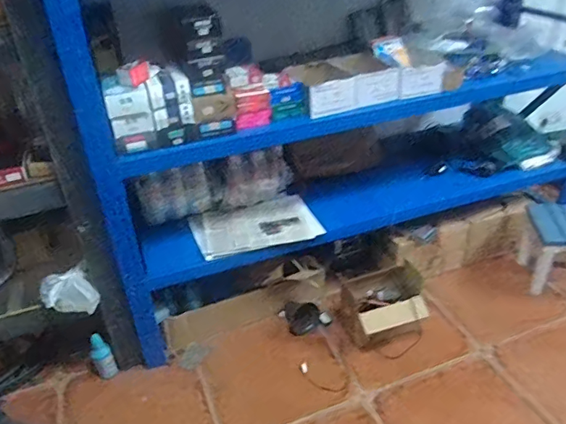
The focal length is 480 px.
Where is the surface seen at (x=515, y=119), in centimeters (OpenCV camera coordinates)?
(96.1, -38.5, 204.8)

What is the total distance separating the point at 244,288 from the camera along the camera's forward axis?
6.094ft

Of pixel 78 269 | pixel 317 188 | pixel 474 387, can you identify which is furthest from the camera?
pixel 317 188

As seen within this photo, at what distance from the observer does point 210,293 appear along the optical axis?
1847 millimetres

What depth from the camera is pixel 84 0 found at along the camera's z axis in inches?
59.50

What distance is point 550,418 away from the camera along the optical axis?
1587 millimetres

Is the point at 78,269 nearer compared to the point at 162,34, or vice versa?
the point at 78,269

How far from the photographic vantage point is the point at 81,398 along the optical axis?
164.3 cm

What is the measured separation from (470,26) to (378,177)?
72.4cm

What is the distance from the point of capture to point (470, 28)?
2005 mm

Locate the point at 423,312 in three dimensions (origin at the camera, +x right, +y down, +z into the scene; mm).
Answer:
(498, 358, 1772)

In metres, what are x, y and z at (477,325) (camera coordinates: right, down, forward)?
(0.738, 0.432, 1.911)

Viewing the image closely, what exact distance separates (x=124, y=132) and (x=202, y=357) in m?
0.876

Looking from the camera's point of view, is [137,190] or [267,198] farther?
[267,198]

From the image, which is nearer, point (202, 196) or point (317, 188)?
point (202, 196)

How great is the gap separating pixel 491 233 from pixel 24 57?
5.954ft

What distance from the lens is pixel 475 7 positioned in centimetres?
195.0

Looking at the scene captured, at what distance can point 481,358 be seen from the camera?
1710 mm

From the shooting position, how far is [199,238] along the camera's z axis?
67.07 inches

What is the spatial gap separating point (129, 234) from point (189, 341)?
543 mm

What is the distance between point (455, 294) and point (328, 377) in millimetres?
614

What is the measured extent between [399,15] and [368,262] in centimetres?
99.9

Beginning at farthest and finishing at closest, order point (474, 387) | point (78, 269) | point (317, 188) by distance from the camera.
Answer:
point (317, 188) → point (474, 387) → point (78, 269)
